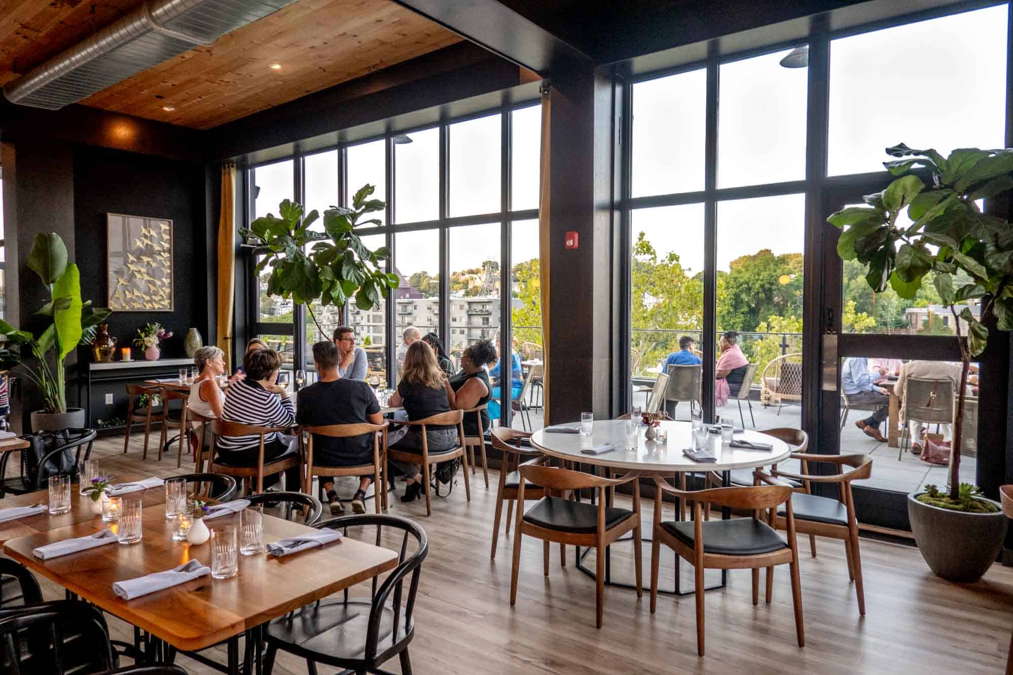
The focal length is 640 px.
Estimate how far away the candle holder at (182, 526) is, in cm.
226.8
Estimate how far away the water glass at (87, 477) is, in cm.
270.1
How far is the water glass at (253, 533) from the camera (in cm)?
208.4
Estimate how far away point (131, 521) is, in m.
2.197
